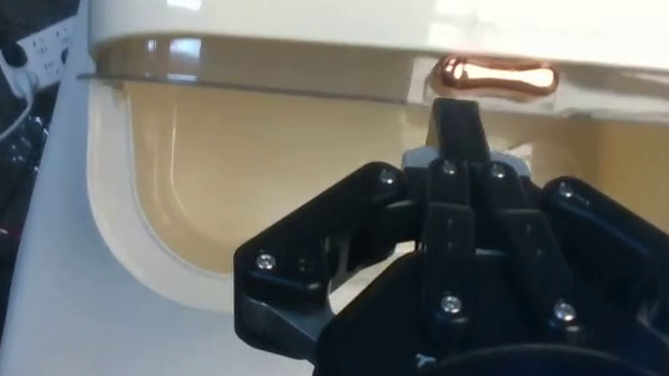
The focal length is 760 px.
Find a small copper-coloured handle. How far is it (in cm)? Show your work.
Pixel: (457, 75)
Endpoints: (432, 73), (557, 83)
Size in pixels = √((557 - 432)² + (83 - 73)²) = 125 px
Physical size ≈ 4.6 cm
Depth = focal length × physical size / size in pixels = 760 × 4.6 / 125 = 28.0 cm
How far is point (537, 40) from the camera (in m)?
0.269
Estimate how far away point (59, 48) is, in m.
1.319
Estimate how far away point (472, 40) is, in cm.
26.8
